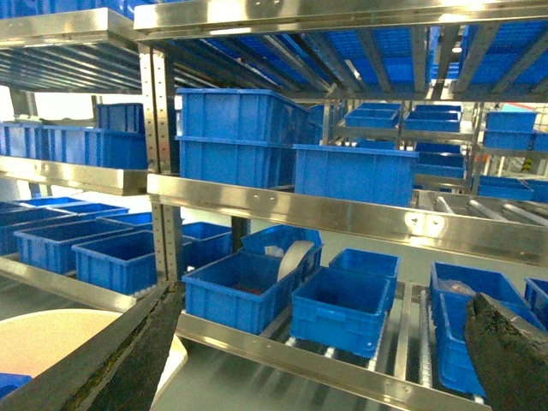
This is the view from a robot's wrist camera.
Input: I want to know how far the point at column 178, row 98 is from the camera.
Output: 1.32m
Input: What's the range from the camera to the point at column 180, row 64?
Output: 1.40m
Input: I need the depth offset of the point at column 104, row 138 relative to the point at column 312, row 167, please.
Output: 0.28m
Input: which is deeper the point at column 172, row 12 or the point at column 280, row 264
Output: The point at column 280, row 264
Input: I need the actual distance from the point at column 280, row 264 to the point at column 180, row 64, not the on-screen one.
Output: 0.98m
